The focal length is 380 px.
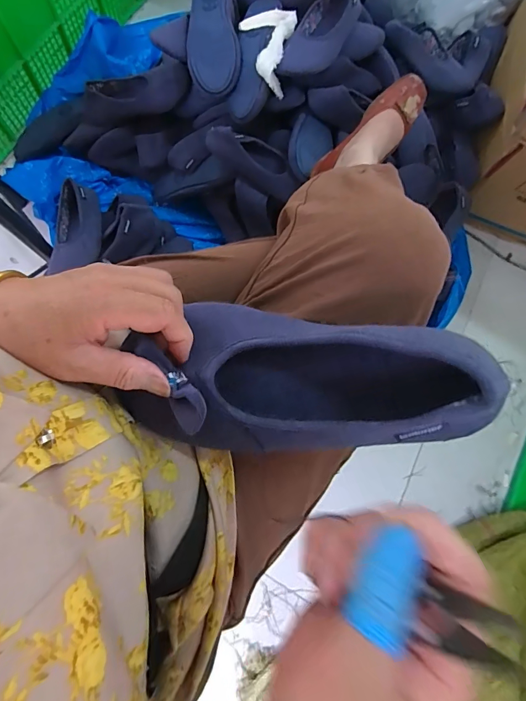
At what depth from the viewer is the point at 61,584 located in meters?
0.170

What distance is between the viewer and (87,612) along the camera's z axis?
17.7 centimetres

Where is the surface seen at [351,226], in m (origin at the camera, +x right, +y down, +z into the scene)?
(0.070, -0.105, 0.299)

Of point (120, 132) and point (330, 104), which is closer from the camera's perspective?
point (330, 104)

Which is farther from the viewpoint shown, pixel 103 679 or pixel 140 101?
pixel 140 101

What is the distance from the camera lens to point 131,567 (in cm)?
22.7

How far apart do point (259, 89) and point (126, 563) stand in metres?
0.753

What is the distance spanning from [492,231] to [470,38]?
0.479 metres

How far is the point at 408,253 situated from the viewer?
28.5cm

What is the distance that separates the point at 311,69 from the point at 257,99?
0.112 m

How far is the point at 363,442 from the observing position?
0.807 ft

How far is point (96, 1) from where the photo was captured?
0.815m

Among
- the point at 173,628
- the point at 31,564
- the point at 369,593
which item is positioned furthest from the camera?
the point at 173,628

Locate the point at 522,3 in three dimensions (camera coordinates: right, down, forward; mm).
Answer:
(642, -868, 849)

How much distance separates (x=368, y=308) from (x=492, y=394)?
0.329 ft

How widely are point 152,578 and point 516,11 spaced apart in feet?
4.520

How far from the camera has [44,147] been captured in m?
0.829

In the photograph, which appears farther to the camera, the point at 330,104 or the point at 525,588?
the point at 525,588

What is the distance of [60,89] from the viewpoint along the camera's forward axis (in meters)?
0.823

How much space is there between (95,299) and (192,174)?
68.4cm

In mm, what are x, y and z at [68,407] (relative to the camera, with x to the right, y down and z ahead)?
(-119, 31, 226)

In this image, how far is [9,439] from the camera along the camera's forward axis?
6.72 inches

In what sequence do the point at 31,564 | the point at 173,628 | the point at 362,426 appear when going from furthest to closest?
the point at 173,628 → the point at 362,426 → the point at 31,564
